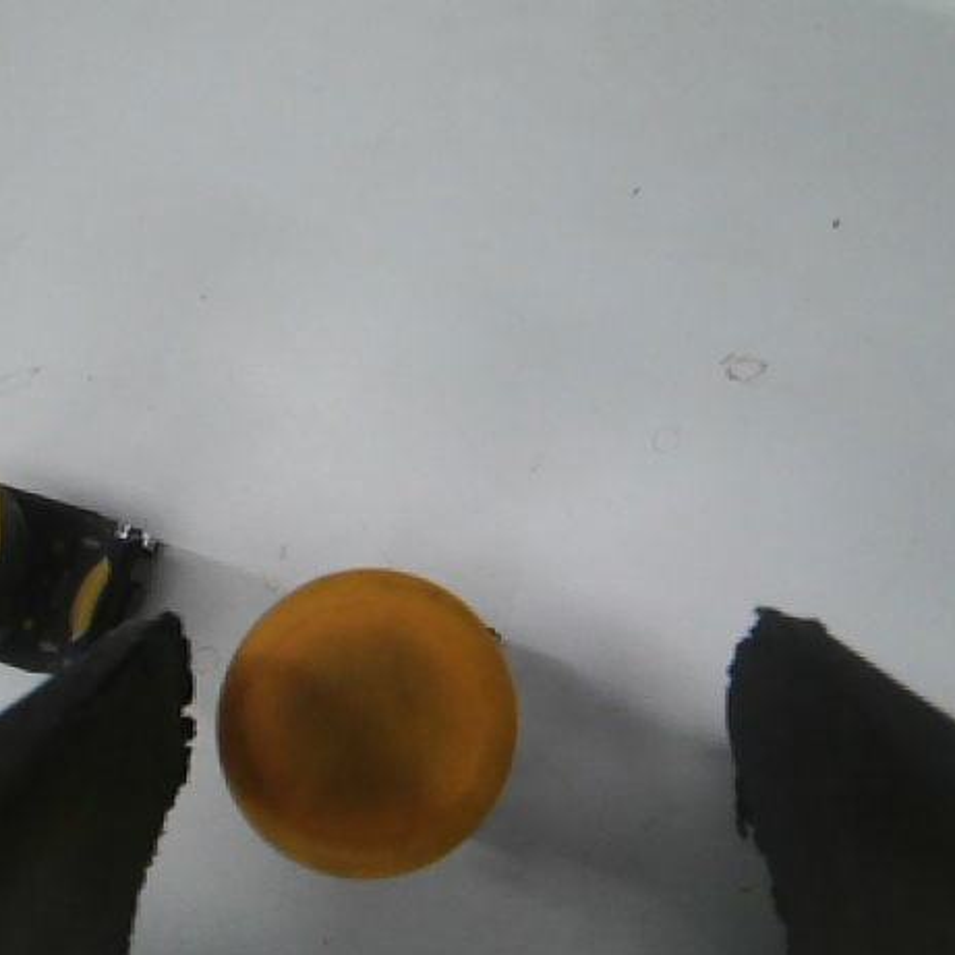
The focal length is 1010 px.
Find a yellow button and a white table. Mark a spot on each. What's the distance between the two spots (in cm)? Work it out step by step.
Yellow button: pixel (367, 719), depth: about 12.9 cm
White table: pixel (525, 247), depth: about 22.9 cm
Offset across the image: about 8.4 cm
Depth offset = 22.9 - 12.9 = 10.0 cm
Straight-line distance = sqrt(offset across the image^2 + depth offset^2) = sqrt(8.4^2 + 10.0^2) = 13.1 cm
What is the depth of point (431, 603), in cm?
13.4
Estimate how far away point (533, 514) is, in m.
0.212
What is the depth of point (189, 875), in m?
0.196
